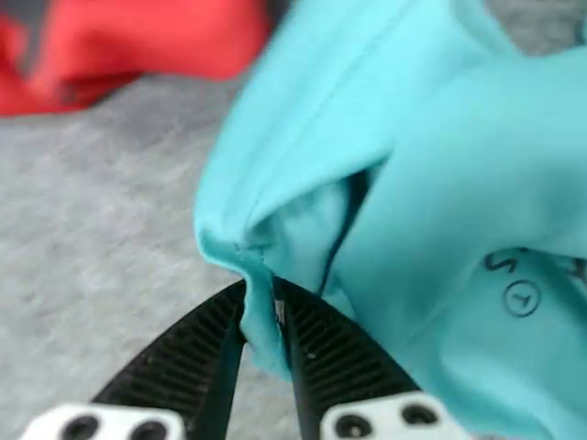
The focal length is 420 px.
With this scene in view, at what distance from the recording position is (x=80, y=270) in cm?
13.4

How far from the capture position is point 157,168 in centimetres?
12.3

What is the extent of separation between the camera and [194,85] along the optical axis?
0.380ft

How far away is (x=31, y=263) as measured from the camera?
13.4 cm

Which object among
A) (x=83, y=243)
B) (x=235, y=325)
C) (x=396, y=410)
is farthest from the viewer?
(x=83, y=243)

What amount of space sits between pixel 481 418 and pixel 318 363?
0.065 meters

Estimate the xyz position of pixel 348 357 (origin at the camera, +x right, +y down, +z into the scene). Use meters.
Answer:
(0.014, 0.031, 0.092)

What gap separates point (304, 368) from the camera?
0.092m

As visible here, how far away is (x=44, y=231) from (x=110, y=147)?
36 mm

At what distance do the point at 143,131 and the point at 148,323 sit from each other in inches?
2.48

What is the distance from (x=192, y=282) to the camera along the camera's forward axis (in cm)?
13.4

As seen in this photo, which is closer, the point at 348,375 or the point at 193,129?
the point at 348,375

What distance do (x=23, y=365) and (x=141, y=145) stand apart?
0.092 metres

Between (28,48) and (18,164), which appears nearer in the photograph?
(28,48)

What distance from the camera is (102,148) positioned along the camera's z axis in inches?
4.80

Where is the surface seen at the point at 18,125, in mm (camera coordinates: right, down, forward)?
(-76, -27, 121)

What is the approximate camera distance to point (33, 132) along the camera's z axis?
0.121 meters

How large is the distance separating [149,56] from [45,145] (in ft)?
0.194

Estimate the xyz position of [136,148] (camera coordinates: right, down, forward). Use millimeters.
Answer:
(-43, -20, 122)

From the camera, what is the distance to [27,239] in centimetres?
13.2

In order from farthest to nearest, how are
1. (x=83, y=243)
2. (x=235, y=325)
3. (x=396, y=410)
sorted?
1. (x=83, y=243)
2. (x=235, y=325)
3. (x=396, y=410)

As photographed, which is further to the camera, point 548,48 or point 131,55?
point 548,48

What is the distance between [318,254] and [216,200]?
0.107ft
